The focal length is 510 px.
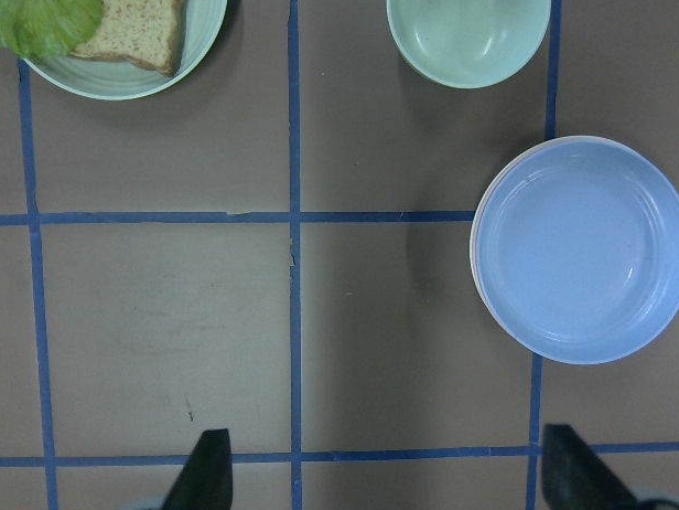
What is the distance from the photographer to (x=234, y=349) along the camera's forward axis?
49.9cm

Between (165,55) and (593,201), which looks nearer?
(165,55)

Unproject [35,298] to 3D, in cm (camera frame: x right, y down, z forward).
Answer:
(-28.8, 4.1, 48.6)

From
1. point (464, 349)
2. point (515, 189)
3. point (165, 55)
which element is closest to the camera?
point (165, 55)

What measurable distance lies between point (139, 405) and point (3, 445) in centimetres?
14.0

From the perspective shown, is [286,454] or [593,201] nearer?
[593,201]

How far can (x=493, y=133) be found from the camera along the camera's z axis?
1.579ft

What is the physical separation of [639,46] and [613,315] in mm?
256

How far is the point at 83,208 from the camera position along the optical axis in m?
0.477

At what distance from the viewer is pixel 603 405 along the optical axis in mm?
520

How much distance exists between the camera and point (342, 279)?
49.4 cm

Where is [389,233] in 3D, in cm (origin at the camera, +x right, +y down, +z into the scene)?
(4.8, -2.1, 49.0)

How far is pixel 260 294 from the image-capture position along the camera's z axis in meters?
0.493

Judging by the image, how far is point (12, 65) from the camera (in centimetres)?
45.9

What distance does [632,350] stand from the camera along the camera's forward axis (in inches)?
18.68

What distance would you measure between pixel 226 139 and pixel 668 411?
0.523m

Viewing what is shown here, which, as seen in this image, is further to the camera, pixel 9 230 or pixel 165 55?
pixel 9 230

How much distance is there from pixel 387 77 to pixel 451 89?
0.200ft

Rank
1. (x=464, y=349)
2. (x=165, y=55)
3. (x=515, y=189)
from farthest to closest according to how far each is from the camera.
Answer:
(x=464, y=349) → (x=515, y=189) → (x=165, y=55)

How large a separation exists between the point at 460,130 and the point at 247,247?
230mm

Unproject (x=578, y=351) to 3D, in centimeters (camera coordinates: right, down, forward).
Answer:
(22.6, 9.1, 48.0)

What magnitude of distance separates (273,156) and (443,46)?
0.606 feet

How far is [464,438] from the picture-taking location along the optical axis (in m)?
0.519
